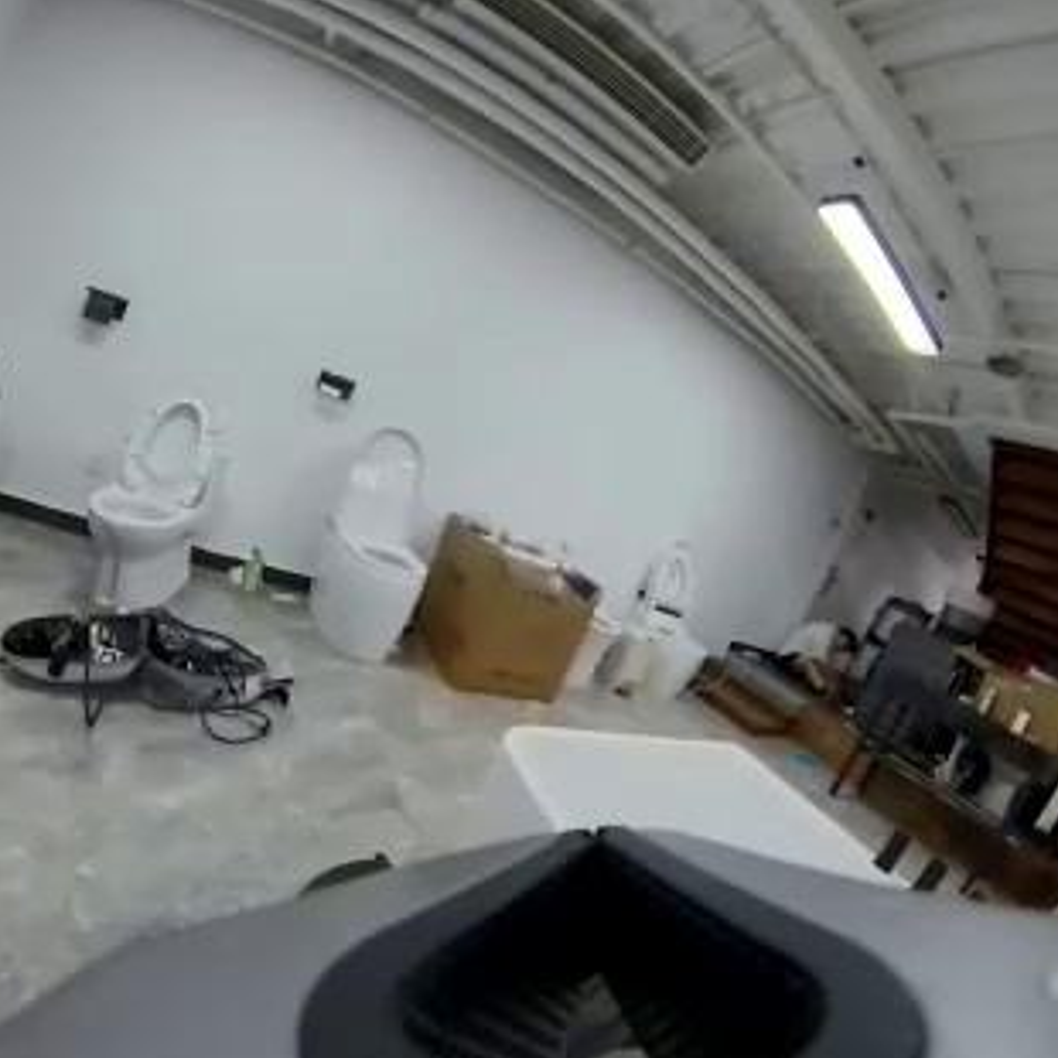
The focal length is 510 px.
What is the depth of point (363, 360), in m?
2.24
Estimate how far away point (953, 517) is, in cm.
500.0
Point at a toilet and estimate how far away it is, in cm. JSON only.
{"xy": [366, 588], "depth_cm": 199.9}
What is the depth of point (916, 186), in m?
1.49
